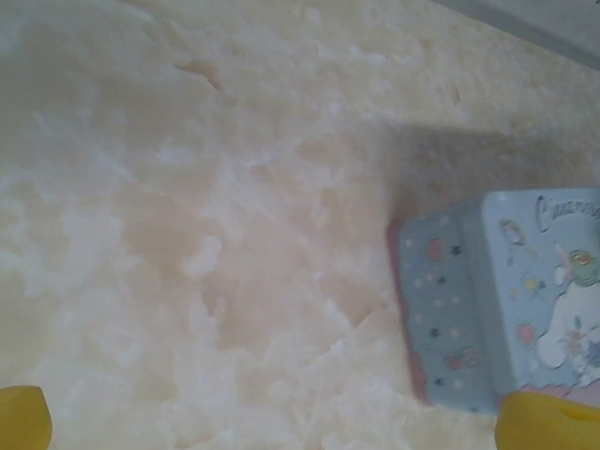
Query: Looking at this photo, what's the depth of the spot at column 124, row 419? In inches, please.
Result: 7.6
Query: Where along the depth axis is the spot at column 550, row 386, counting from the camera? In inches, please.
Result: 9.6
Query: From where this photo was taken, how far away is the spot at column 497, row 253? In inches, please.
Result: 9.6
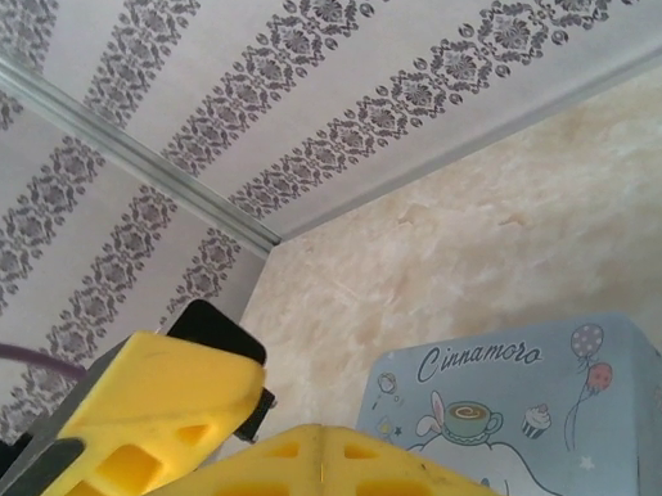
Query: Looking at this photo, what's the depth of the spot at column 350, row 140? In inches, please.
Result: 25.9
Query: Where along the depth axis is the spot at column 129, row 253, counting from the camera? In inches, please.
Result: 31.6
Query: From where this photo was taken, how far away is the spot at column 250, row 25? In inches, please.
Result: 21.9
